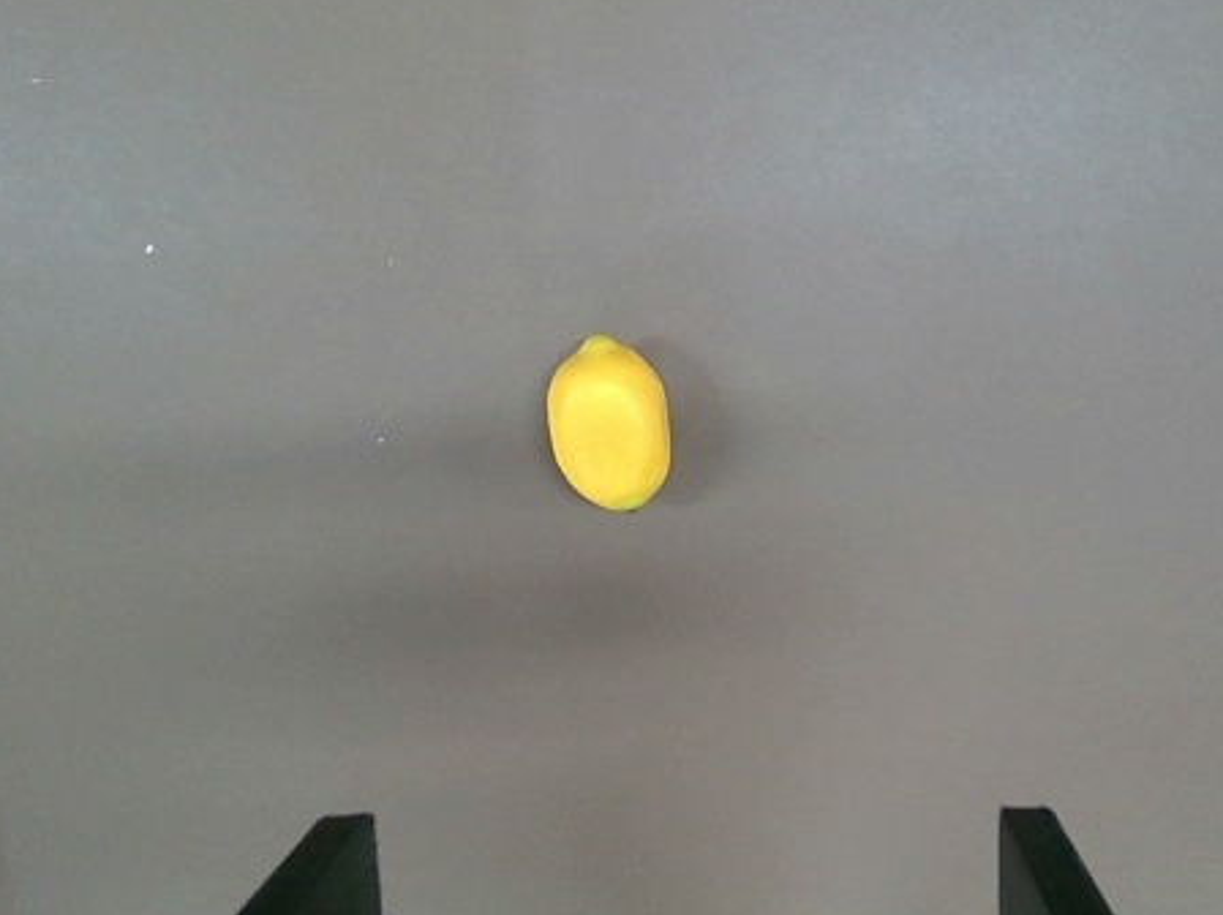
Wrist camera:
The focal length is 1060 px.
1. Give your best guess for how wide the lemon seen at (603,398) is. Report lengths in centimeters.
6 centimetres.
2. Measure the lemon seen at (603,398) for me, longest side. Report lengths in centimeters.
9 centimetres.
